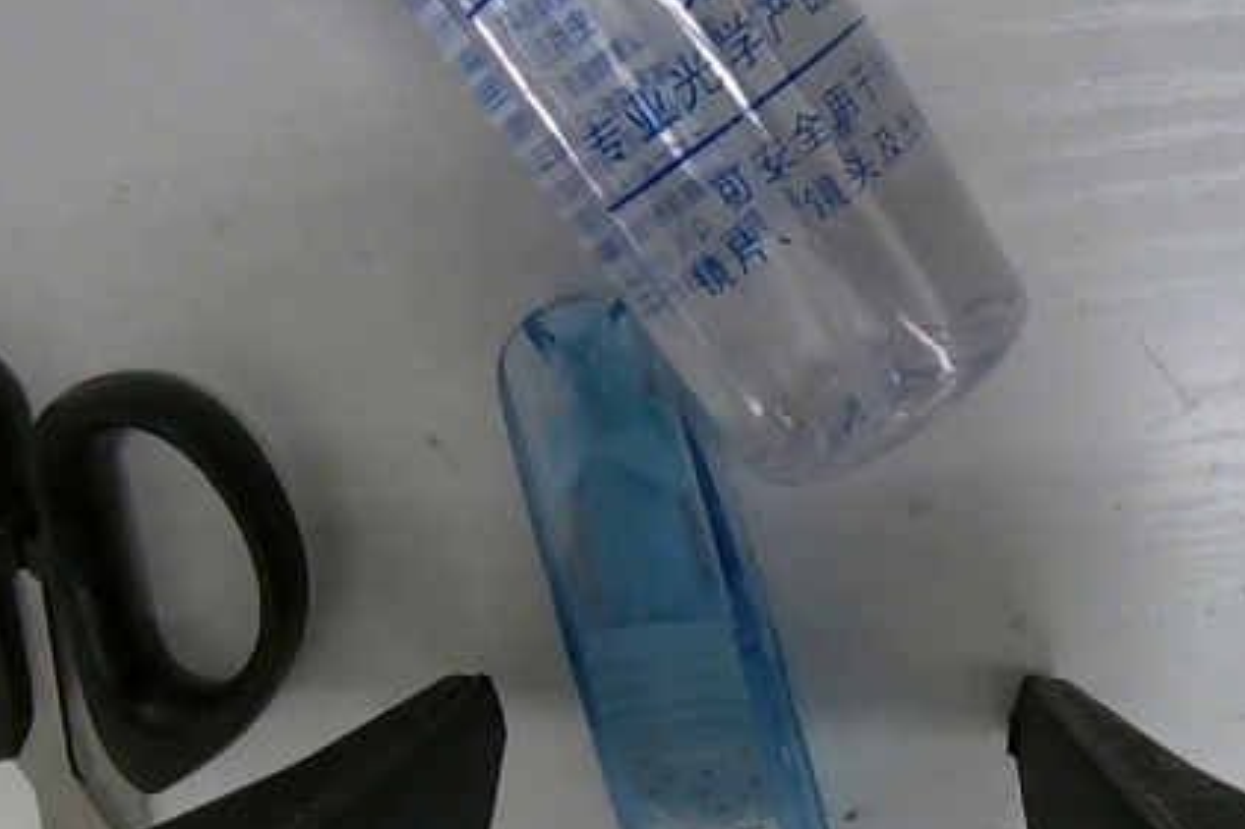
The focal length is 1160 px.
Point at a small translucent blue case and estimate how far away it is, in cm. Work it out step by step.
Position in the image: (650, 564)
Endpoints: (563, 637), (760, 583)
Span in pixels = √((760 − 563)² + (637 − 583)²) = 204 px
True span ≈ 2.4 cm
Depth = focal length × true span ÷ span in pixels = 1160 × 2.4 ÷ 204 = 13.6 cm
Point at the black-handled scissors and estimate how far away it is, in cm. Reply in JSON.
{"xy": [60, 629], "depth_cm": 14.9}
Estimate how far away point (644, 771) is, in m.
0.14
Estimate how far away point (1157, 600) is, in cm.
14.0
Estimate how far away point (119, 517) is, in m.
0.14
